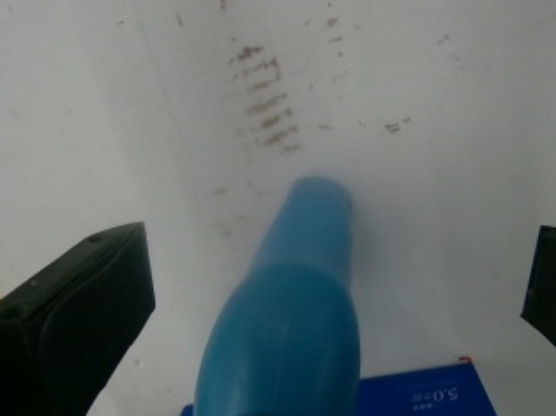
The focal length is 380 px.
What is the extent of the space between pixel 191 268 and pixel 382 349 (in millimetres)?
161

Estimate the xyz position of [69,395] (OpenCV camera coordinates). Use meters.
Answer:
(-0.036, 0.032, 0.068)

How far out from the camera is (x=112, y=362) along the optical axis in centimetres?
8.0

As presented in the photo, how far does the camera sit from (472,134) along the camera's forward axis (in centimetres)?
23.8

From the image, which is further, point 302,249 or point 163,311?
point 163,311

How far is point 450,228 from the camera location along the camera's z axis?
25.8cm

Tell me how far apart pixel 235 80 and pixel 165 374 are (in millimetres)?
251

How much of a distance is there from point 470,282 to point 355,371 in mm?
189

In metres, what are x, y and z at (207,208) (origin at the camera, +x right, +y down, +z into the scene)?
(-0.051, 0.001, 0.281)

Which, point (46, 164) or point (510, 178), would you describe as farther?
point (46, 164)

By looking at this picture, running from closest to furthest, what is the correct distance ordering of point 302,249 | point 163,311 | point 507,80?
1. point 302,249
2. point 507,80
3. point 163,311

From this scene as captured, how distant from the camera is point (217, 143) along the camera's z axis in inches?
10.44

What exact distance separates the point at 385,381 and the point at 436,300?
7.8cm

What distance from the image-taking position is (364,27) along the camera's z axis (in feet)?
0.754

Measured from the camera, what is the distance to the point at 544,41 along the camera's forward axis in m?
0.217

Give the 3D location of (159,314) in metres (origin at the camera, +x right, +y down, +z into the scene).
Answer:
(-0.095, 0.086, 0.315)

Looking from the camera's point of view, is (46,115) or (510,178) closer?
(510,178)

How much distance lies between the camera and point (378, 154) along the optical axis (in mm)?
251

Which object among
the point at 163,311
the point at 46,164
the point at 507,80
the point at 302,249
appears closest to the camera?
the point at 302,249

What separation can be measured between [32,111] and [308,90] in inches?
7.68

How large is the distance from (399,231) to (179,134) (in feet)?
0.548

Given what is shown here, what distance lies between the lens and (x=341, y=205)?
23.7cm

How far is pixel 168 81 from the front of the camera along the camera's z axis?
258mm
